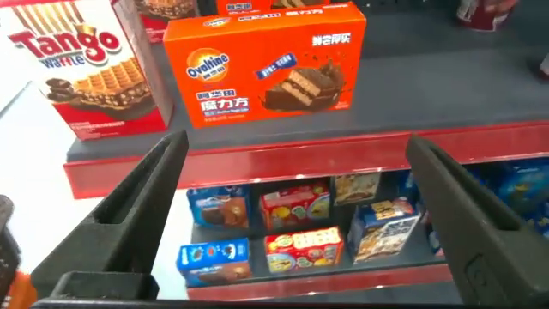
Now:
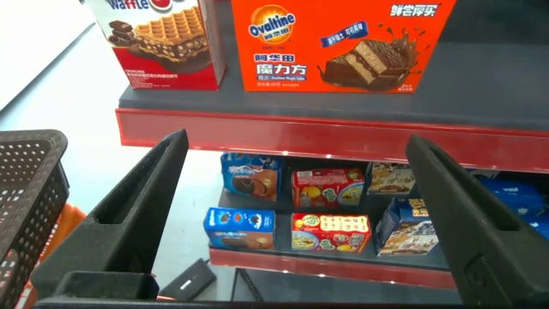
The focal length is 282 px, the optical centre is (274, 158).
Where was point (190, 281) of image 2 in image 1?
out of view
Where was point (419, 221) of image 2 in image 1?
[383, 223]
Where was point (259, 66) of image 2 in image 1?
[203, 103]
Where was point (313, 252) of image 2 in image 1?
[292, 272]
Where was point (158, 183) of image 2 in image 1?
on the gripper
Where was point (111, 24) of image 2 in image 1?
[47, 82]
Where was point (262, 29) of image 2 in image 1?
[199, 70]
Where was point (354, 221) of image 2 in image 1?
[325, 233]
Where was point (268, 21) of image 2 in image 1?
[204, 62]
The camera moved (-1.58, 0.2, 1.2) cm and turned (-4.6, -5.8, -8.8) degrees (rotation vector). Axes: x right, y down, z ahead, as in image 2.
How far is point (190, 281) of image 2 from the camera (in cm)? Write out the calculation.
Match in image 1: out of view, so can't triangulate
Depth by eye ~ 88.3 cm
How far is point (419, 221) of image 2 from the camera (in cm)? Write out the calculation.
Match in image 1: (383, 223)
Lens distortion: small
Corrected for the turn = (383, 223) rotated by (4.6, 5.8, 8.8) degrees = (405, 220)
Shift in x = 405 - 419 = -14 px
Pixels from centre = 405 - 274 = 131 px
Depth = (focal length * move right - pixels from centre * move ahead) / shift = (282 * (-1.58) - 131 * 1.2) / (-14) = (-445.56 - 157.2) / (-14) = -602.76 / (-14) = 43.1 cm
